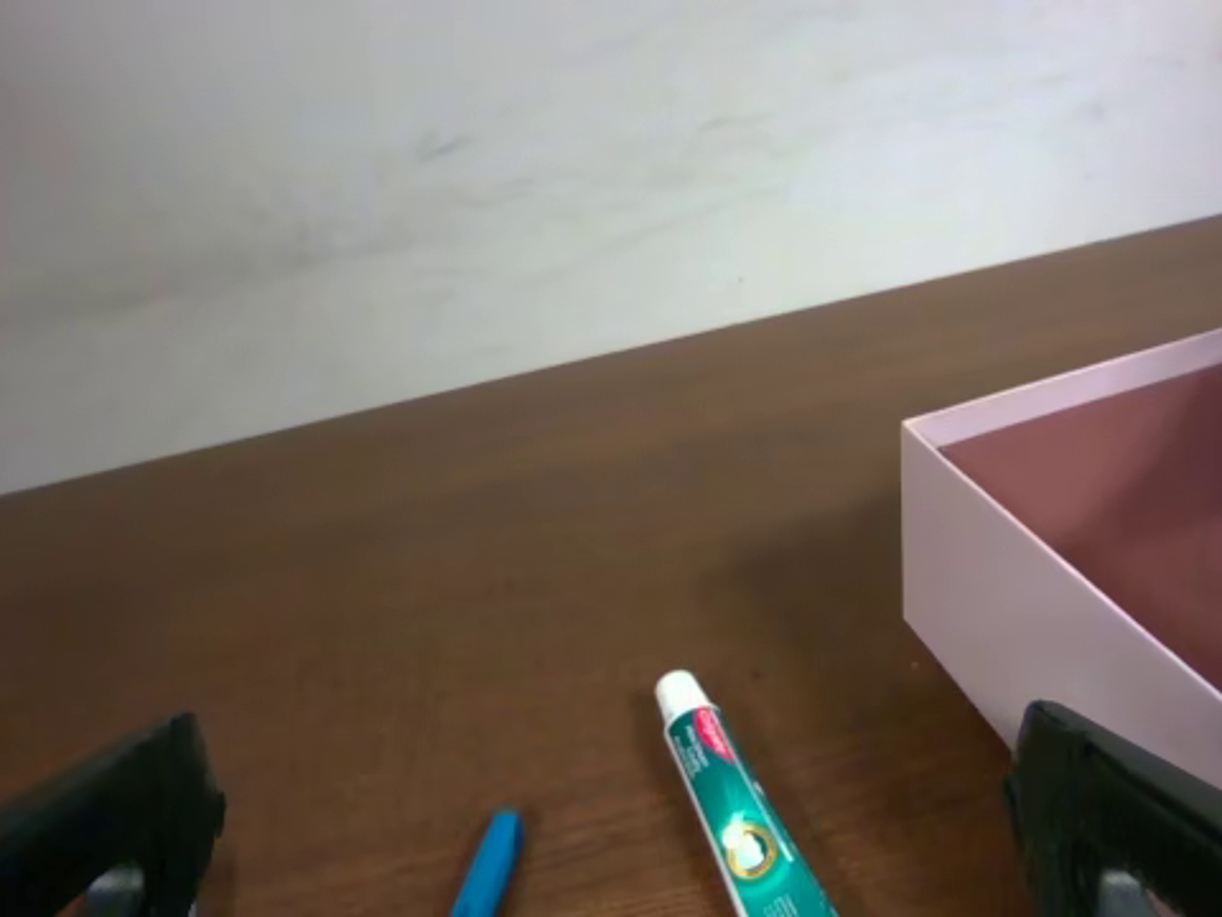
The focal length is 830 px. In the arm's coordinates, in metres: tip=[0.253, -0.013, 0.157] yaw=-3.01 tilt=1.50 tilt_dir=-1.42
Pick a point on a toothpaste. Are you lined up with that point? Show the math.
Toothpaste: pixel (698, 742)
Spot straight below the gripper: below the image
Error right in the image ≈ -0.001 m
Error up in the image ≈ 0.126 m
Image right, in the arm's axes = (cos(yaw), sin(yaw)) = (cos(-3.01), sin(-3.01)) = (-0.991, -0.131)
Image up, in the arm's axes = (-sin(yaw), cos(yaw)) = (0.131, -0.991)
Move = error right · image right + error up · image up = -0.001 · (-0.991, -0.131) + 0.126 · (0.131, -0.991) = (0.017, -0.125) m
New position = tip + move = (0.253, -0.013) + (0.017, -0.125) = (0.270, -0.138) m
Length of the move = √(0.017² + (-0.125)²) = 0.126 m
Lined up (within 0.02 m)? 0.126 ≥ 0.02, so no
